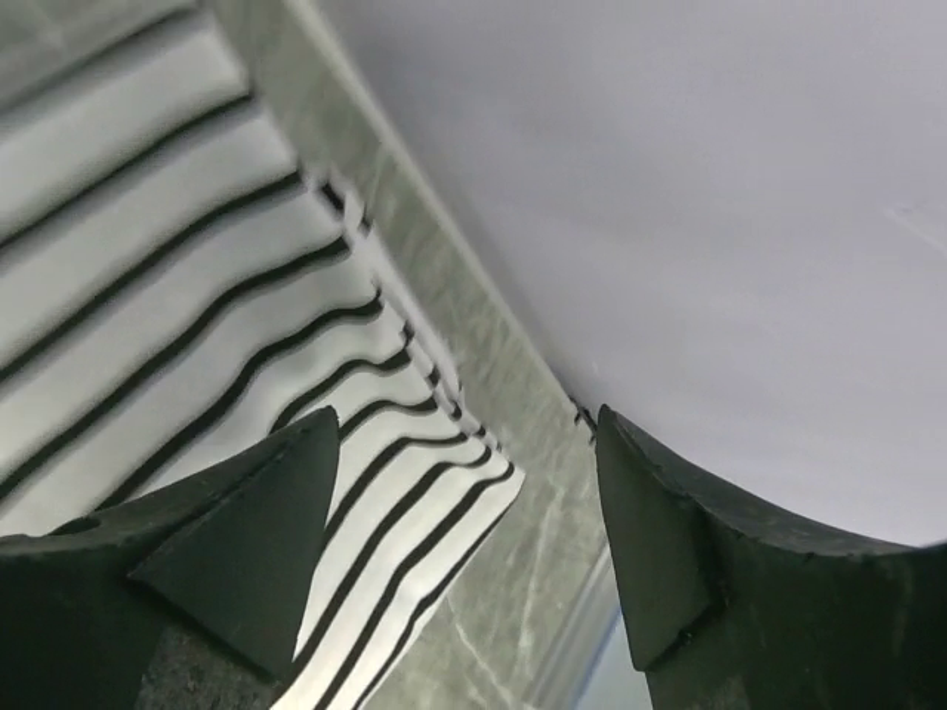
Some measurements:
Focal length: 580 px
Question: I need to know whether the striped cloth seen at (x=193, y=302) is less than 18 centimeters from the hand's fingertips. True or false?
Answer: true

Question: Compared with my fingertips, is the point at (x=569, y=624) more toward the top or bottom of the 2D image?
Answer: bottom

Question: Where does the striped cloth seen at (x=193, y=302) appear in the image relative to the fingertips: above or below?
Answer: above

